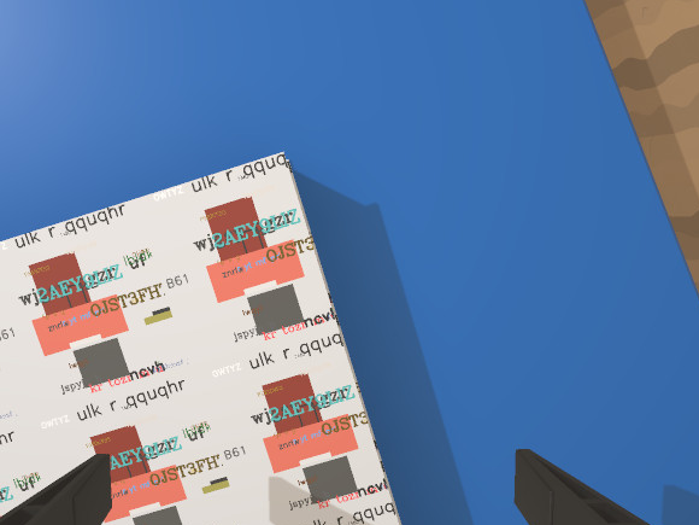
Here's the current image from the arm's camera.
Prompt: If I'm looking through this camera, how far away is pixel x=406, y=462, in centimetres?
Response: about 21.7 cm

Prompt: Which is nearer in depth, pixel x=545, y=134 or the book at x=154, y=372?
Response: the book at x=154, y=372

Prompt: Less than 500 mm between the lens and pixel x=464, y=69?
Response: yes

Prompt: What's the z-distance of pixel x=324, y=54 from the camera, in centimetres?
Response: about 19.9 cm

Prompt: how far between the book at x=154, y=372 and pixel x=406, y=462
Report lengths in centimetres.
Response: about 10.1 cm

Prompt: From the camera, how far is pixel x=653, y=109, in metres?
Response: about 0.266 m

